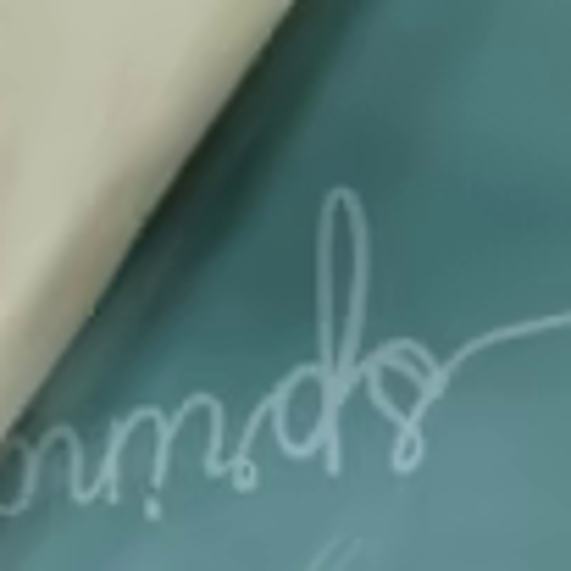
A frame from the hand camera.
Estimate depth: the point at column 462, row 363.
roughly 7.9 inches
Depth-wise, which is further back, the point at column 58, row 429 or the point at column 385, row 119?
the point at column 58, row 429
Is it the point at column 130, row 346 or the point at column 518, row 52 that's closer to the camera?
the point at column 518, row 52
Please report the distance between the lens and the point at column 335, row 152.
roughly 7.7 inches
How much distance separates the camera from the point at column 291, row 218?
roughly 8.0 inches
